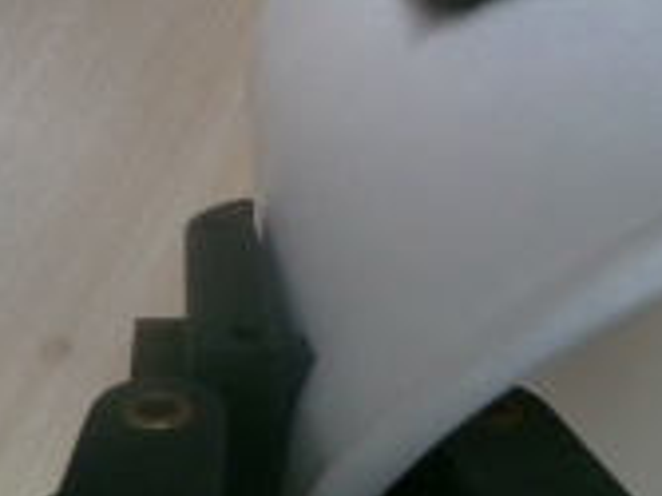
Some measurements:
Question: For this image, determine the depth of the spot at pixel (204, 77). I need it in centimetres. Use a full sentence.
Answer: The spot at pixel (204, 77) sits 20.3 cm from the camera.

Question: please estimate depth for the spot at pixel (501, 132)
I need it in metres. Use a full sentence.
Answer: The range from the camera to the spot at pixel (501, 132) is 0.079 m.

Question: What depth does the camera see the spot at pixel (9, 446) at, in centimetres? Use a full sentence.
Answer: Along the camera's viewing axis, the spot at pixel (9, 446) is 16.4 cm out.

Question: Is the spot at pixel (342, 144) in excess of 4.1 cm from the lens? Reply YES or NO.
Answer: YES

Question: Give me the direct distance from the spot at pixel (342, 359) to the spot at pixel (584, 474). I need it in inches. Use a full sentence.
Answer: The segment joining the spot at pixel (342, 359) and the spot at pixel (584, 474) has a length of 0.9 in.

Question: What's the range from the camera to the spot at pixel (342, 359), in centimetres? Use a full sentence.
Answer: In camera coordinates, the spot at pixel (342, 359) has a depth of 8.0 cm.

